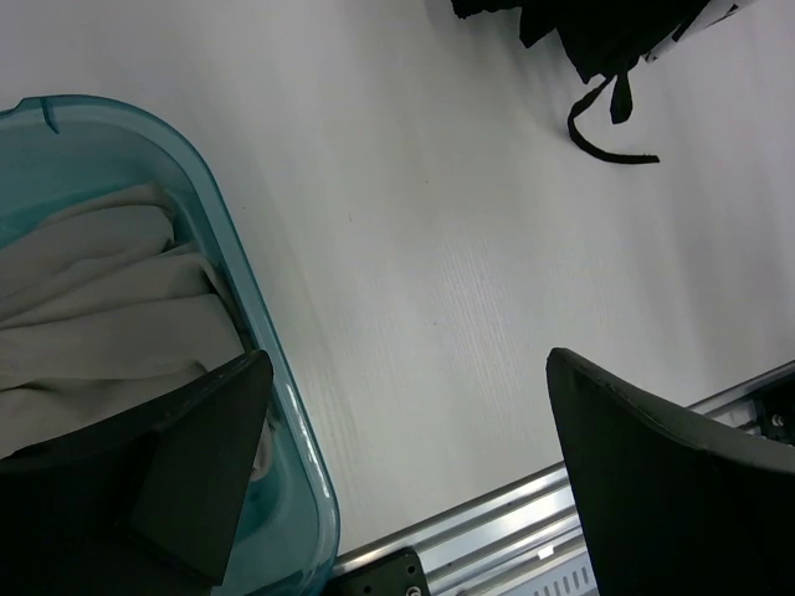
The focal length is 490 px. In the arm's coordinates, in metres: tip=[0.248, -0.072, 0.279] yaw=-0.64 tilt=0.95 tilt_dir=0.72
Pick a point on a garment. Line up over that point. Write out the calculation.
Garment: at (114, 313)
Going straight down, the gripper lands at: (322, 336)
Offset right in the image ≈ -0.132 m
Offset up in the image ≈ 0.018 m
Image right, in the arm's axes = (cos(yaw), sin(yaw)) = (cos(-0.64), sin(-0.64)) = (0.802, -0.597)
Image up, in the arm's axes = (-sin(yaw), cos(yaw)) = (0.597, 0.802)
Move = offset right · image right + offset up · image up = -0.132 · (0.802, -0.597) + 0.018 · (0.597, 0.802) = (-0.095, 0.093) m
Goal = tip + move = (0.248, -0.072) + (-0.095, 0.093) = (0.153, 0.021) m
Length of the move = √((-0.095)² + 0.093²) = 0.133 m
Lined up before moving (within 0.02 m)? 0.133 ≥ 0.02, so no
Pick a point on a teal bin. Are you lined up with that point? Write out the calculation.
Teal bin: at (72, 149)
Going straight down, the gripper lands at: (322, 336)
Offset right in the image ≈ -0.166 m
Offset up in the image ≈ 0.124 m
Image right, in the arm's axes = (cos(yaw), sin(yaw)) = (cos(-0.64), sin(-0.64)) = (0.802, -0.597)
Image up, in the arm's axes = (-sin(yaw), cos(yaw)) = (0.597, 0.802)
Move = offset right · image right + offset up · image up = -0.166 · (0.802, -0.597) + 0.124 · (0.597, 0.802) = (-0.059, 0.199) m
Goal = tip + move = (0.248, -0.072) + (-0.059, 0.199) = (0.189, 0.127) m
Length of the move = √((-0.059)² + 0.199²) = 0.208 m
Lined up (within 0.02 m)? 0.208 ≥ 0.02, so no
